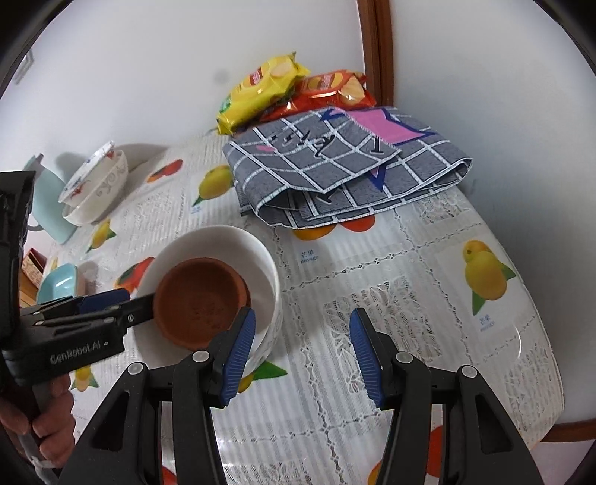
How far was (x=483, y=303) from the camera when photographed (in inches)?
5.87

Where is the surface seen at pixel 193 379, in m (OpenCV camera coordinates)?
(-0.036, 0.041, 0.062)

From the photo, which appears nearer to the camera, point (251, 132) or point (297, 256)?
point (297, 256)

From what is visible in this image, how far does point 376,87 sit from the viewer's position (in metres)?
0.426

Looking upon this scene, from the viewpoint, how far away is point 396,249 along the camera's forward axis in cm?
19.9

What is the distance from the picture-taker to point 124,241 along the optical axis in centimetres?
27.3

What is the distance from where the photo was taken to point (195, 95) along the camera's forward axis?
0.368 m

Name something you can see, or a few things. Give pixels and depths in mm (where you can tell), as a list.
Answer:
- pale blue cup (48, 209)
- white bowl (261, 257): 157 mm
- brown clay bowl (201, 302): 162 mm

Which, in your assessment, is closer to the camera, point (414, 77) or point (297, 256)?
point (297, 256)

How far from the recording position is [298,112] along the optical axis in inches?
12.99

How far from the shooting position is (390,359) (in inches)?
2.97

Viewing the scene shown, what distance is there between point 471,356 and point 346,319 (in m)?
0.111

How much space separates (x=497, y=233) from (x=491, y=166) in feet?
0.385

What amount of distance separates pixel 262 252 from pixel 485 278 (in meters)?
0.195

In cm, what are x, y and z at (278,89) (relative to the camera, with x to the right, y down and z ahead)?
(-3.8, -25.6, 28.8)

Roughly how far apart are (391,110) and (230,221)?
0.921 feet

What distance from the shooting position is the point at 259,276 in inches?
6.41

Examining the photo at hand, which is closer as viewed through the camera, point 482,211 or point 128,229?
point 128,229
